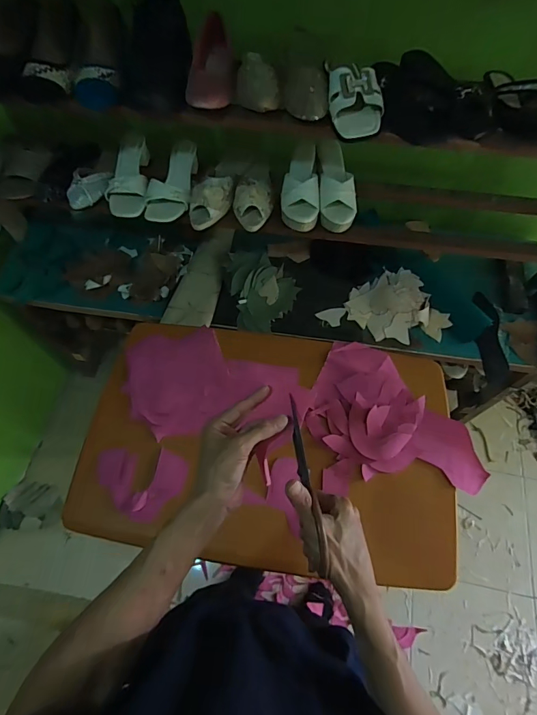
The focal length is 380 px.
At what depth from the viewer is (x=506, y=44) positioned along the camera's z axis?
32.94 inches

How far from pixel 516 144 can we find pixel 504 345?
1.746 feet

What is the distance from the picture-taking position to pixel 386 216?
120.4cm

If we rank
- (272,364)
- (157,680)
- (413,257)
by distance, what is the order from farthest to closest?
(413,257)
(272,364)
(157,680)

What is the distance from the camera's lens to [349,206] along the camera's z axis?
0.831 meters

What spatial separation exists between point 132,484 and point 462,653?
1183 millimetres

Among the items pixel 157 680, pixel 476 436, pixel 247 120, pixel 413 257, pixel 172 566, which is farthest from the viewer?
pixel 476 436

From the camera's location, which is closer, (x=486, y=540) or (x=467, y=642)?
(x=467, y=642)

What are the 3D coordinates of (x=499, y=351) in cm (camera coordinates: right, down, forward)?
(59.1, -1.6, 97.9)

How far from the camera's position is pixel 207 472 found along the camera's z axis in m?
0.426

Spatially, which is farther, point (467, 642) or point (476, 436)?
point (476, 436)

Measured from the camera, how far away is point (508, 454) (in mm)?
1440

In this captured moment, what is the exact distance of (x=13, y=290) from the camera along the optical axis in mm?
1101

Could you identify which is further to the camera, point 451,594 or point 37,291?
point 451,594

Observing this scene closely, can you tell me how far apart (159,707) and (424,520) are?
1.945 ft

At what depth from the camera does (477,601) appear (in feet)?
4.014

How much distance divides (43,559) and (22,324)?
0.798 metres

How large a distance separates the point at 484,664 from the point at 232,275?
4.554 ft

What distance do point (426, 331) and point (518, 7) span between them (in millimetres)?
694

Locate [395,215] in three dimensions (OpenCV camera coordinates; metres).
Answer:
(0.394, -0.441, 1.193)

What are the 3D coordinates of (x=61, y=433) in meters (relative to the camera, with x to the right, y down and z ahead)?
(-0.798, 0.294, 1.473)

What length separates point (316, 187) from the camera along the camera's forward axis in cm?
82.6

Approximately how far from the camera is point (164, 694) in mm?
279
